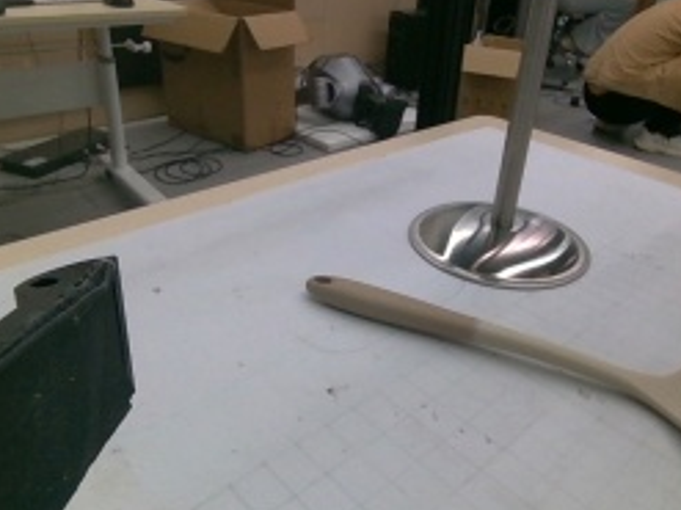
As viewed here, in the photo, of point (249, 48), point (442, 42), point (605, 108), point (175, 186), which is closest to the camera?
point (442, 42)

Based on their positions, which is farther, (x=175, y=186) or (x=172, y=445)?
(x=175, y=186)

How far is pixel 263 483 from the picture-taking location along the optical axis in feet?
0.923

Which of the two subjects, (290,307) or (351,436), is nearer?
(351,436)

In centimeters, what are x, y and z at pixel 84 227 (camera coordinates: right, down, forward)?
(-21.5, -2.3, 50.5)

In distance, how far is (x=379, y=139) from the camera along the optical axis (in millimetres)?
2675

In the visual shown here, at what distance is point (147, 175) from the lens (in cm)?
224.3

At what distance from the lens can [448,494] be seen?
0.919 feet

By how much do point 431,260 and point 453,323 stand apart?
10.1 centimetres

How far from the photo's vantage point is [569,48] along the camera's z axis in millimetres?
3801

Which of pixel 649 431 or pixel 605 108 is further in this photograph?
pixel 605 108

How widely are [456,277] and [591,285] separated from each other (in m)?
0.104

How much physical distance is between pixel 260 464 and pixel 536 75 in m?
0.327

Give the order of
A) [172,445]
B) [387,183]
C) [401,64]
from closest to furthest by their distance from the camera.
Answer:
[172,445] < [387,183] < [401,64]

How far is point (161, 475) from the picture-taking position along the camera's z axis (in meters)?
0.283

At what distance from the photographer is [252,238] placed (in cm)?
49.8

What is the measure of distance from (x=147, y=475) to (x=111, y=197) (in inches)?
75.99

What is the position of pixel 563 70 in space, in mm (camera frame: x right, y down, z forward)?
(1428, -1182, 3779)

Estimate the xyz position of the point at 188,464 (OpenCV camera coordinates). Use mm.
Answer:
(-73, 101, 289)

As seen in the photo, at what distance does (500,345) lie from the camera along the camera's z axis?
0.371 m

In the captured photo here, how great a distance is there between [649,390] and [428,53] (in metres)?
1.576

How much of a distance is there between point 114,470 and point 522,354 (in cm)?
23.9

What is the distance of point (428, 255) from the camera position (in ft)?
1.567
